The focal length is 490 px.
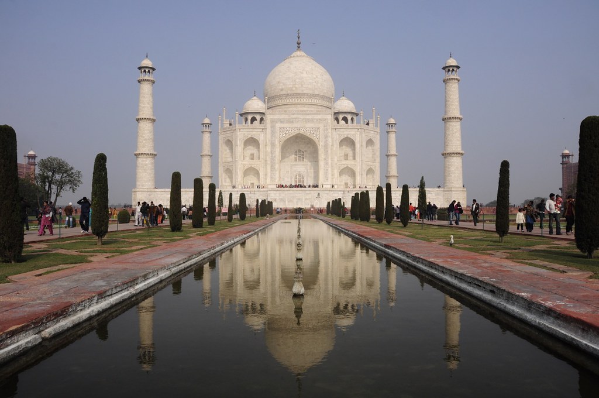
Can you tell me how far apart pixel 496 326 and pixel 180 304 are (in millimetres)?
2832

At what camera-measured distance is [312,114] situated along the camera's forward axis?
47719 mm

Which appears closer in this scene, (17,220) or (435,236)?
(17,220)

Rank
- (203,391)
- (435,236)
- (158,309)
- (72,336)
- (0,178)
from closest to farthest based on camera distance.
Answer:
(203,391), (72,336), (158,309), (0,178), (435,236)

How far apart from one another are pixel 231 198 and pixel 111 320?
21020 mm

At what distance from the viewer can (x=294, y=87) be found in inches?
1970

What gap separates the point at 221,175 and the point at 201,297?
150ft

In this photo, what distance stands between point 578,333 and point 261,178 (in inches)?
1775

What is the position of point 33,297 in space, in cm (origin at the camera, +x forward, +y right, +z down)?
(430, -236, 87)

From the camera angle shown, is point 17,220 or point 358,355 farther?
point 17,220

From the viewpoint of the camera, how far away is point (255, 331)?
361cm

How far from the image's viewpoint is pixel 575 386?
2.57m

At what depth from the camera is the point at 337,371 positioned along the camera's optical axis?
109 inches

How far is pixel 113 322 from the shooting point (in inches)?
159

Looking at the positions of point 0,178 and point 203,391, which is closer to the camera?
point 203,391

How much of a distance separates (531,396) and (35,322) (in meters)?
3.15

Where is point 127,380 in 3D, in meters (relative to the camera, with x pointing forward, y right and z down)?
(2.67, -0.95, 1.00)

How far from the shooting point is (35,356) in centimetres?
311

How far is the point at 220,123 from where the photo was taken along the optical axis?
50.7 meters

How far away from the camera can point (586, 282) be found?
5.08 meters

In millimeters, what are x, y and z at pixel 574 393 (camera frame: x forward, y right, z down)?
(2488, 1407, 993)

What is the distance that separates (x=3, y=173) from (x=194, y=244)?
382 cm

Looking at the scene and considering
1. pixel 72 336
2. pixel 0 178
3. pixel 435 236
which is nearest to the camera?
pixel 72 336
